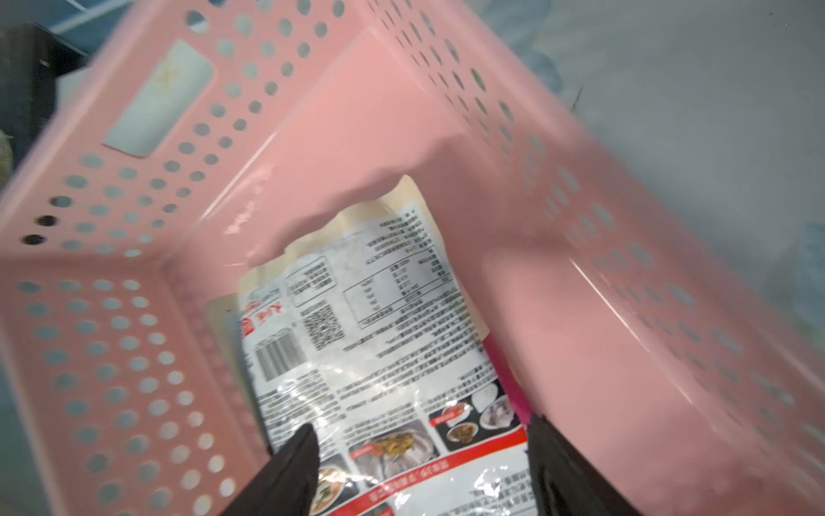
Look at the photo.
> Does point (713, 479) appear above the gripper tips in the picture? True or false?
False.
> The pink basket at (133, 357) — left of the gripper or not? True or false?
true
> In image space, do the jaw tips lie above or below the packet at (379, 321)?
The jaw tips appear below the packet at (379, 321) in the photo.
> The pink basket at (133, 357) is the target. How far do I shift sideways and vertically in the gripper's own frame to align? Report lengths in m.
The gripper should go 0.181 m to the left and 0.042 m down.
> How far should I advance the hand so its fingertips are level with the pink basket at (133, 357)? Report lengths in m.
The pink basket at (133, 357) is 0.077 m ahead.
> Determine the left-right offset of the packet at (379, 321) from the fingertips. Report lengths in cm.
Approximately 2.0 cm to the left.
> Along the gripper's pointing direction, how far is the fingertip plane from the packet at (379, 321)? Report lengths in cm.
Looks like 5.9 cm.
